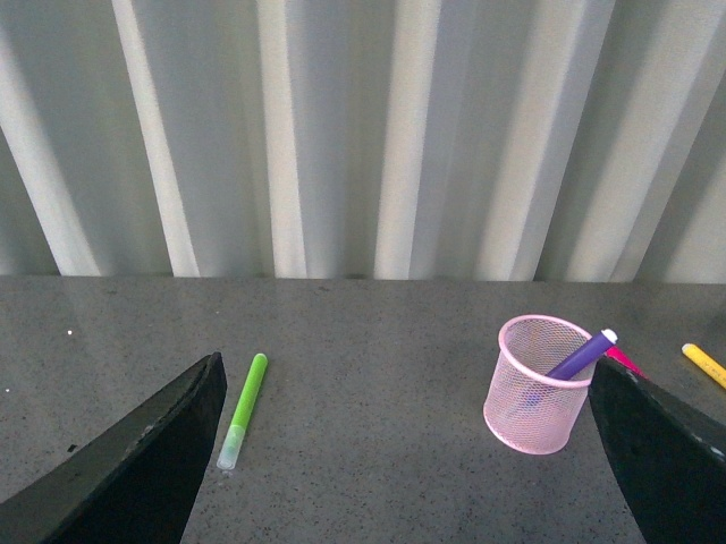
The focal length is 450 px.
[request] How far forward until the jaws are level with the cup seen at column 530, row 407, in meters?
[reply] 0.199m
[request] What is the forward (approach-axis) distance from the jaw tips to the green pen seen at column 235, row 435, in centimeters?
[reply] 20.0cm
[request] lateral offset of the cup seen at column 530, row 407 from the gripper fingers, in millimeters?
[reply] right: 133mm
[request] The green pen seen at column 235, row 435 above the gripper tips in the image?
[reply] no
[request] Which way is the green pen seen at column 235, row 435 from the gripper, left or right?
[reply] left
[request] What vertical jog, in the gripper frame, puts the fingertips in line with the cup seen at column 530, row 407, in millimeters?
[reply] down: 216mm
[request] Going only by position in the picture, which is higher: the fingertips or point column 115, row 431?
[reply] the fingertips
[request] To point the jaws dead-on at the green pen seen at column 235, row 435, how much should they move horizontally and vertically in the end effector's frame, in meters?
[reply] left: 0.122m, down: 0.252m
